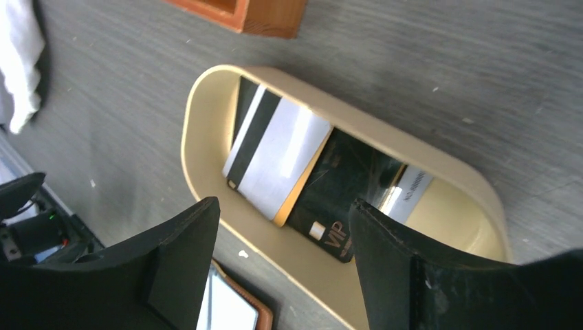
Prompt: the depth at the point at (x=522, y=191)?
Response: The distance from the camera to the point at (x=522, y=191) comes out to 0.137 m.

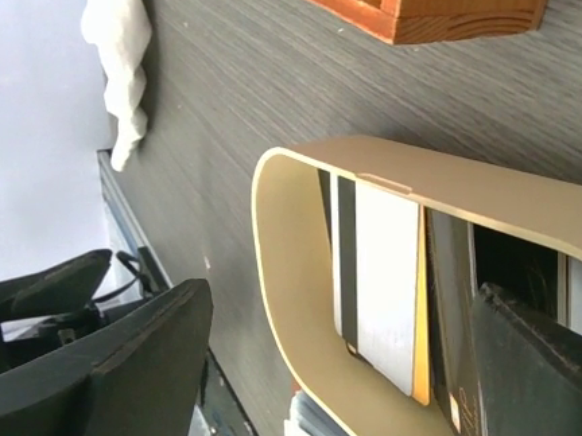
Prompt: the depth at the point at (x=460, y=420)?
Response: The distance from the camera to the point at (x=460, y=420) comes out to 0.187 m.

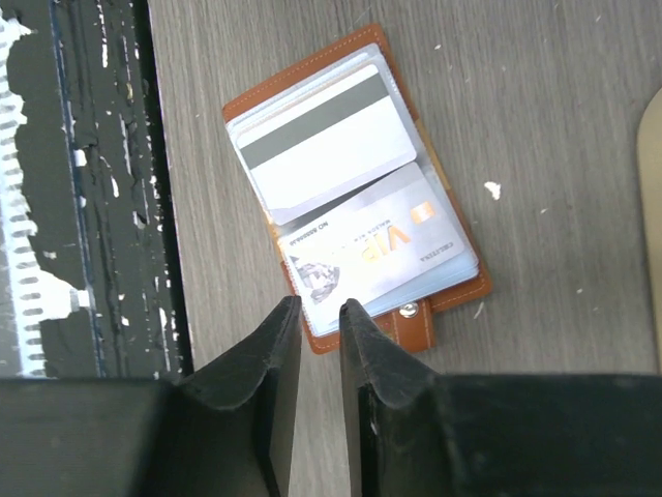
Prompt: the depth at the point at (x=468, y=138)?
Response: The distance from the camera to the point at (x=468, y=138) comes out to 0.240 m.

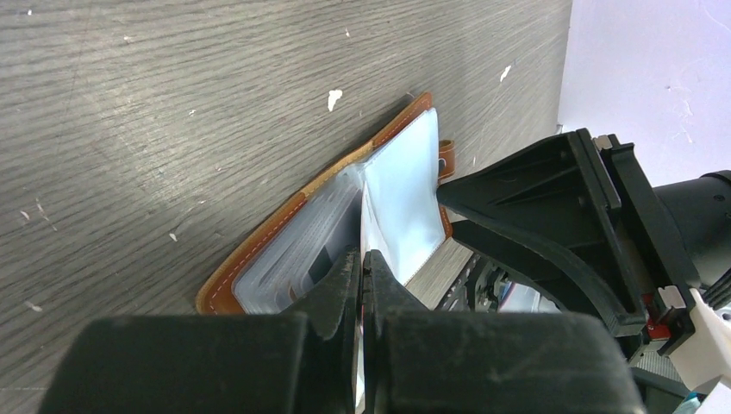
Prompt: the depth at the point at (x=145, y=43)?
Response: The distance from the camera to the point at (x=145, y=43) comes out to 0.093 m.

